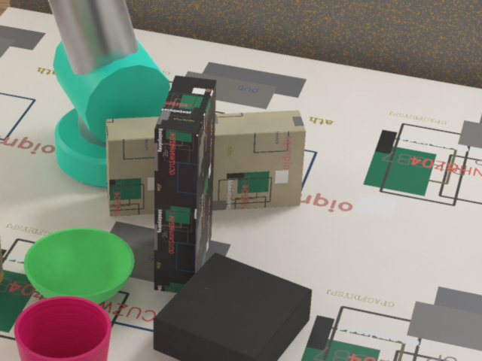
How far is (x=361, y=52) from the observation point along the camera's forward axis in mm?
1611

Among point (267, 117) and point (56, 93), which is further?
point (56, 93)

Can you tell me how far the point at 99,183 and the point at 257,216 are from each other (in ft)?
0.53

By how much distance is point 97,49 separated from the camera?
1.31m

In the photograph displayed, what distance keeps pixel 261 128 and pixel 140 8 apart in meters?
0.40

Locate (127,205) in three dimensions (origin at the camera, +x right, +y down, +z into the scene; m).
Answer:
(-0.109, 0.024, 1.340)

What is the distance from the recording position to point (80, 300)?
110.3 centimetres

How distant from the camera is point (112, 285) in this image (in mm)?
1253

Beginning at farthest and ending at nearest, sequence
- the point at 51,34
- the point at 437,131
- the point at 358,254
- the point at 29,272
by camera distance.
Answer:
the point at 51,34 > the point at 437,131 > the point at 358,254 > the point at 29,272

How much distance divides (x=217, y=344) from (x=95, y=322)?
0.11 m

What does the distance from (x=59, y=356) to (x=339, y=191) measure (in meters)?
0.38

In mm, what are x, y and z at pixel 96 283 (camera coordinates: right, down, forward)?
(-131, 94, 1258)

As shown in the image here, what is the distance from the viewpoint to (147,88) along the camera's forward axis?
133.7 centimetres

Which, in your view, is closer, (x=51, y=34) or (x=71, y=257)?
(x=71, y=257)

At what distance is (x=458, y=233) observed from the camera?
134.5cm

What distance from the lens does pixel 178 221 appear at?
1209 millimetres

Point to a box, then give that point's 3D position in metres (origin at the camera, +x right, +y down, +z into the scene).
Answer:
[184,181], at (-0.048, 0.001, 1.182)

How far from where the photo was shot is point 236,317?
3.865 ft
